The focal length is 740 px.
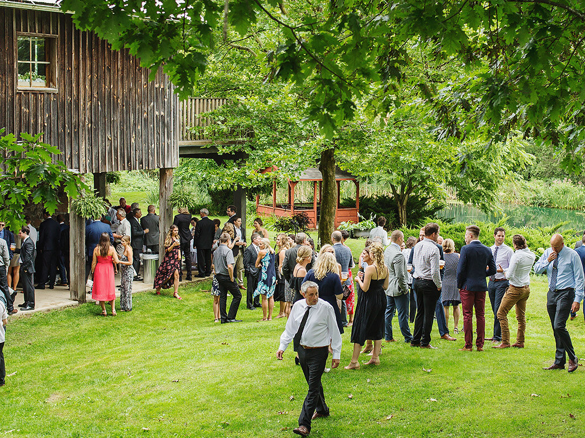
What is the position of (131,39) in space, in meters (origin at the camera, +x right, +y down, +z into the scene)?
(-1.06, -1.19, 5.02)

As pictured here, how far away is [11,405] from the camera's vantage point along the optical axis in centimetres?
1077

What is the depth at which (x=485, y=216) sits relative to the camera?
128 ft

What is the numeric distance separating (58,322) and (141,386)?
477 cm

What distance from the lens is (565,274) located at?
10.1 metres

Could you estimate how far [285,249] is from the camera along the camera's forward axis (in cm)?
1315

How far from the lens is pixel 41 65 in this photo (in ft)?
50.7

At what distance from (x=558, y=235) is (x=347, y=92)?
6072 millimetres

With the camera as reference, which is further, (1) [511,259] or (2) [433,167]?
(2) [433,167]

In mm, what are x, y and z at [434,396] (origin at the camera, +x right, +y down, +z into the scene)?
(1806, 2258, 9310)

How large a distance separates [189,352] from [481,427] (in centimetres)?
583

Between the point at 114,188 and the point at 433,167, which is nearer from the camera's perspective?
the point at 433,167

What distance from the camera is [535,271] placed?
11784 mm

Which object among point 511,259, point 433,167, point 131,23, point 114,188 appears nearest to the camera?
point 131,23

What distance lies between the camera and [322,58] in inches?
212

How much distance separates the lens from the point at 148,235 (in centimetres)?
1860

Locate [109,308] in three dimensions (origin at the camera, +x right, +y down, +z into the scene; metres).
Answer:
(-3.86, 1.91, 16.28)

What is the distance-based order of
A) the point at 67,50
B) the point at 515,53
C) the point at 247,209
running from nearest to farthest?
the point at 515,53
the point at 67,50
the point at 247,209

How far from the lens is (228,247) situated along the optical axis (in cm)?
1442

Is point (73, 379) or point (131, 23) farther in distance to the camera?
point (73, 379)

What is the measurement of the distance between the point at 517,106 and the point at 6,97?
34.7 feet

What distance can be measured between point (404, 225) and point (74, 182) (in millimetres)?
25231

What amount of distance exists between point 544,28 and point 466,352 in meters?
7.05
